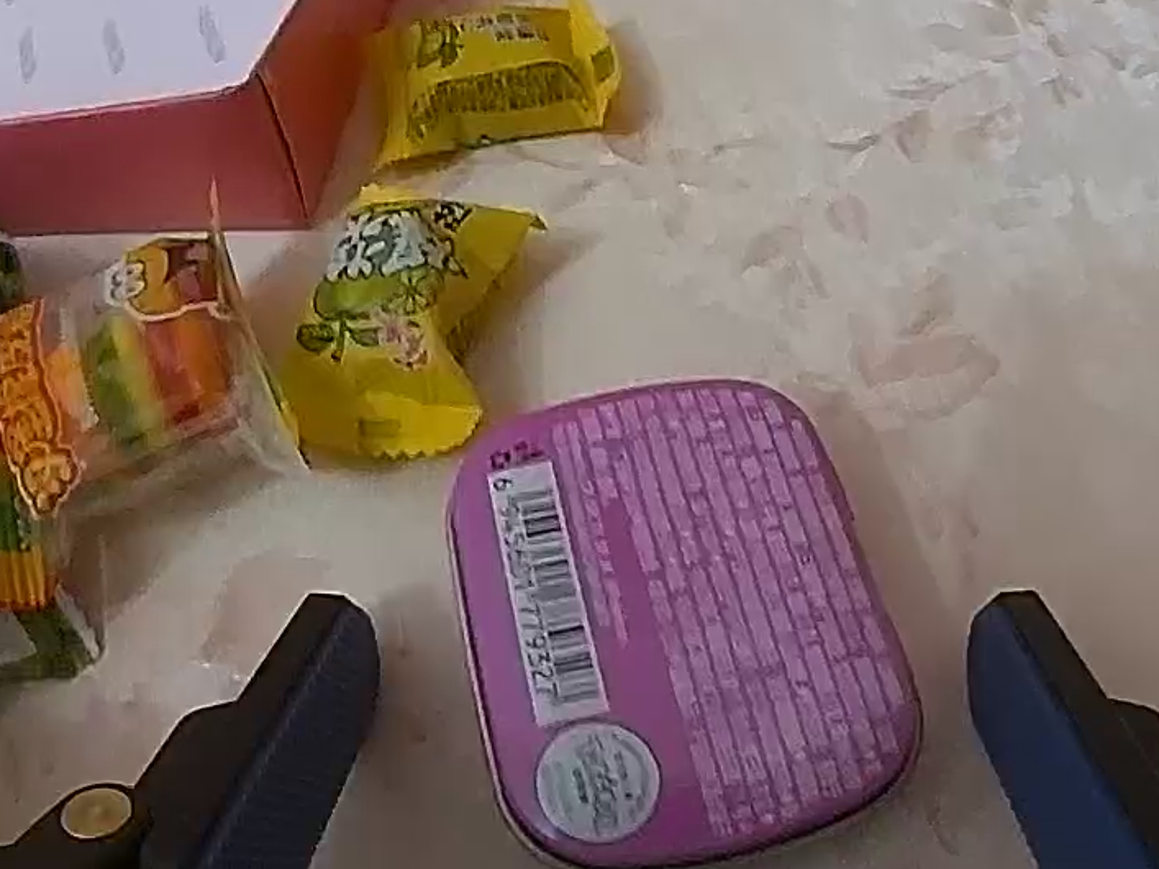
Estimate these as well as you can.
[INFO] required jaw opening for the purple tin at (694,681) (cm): 4.6
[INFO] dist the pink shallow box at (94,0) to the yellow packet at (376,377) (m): 0.158
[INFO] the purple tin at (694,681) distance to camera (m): 0.102
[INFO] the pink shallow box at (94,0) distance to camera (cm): 21.0
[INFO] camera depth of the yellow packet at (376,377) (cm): 13.2
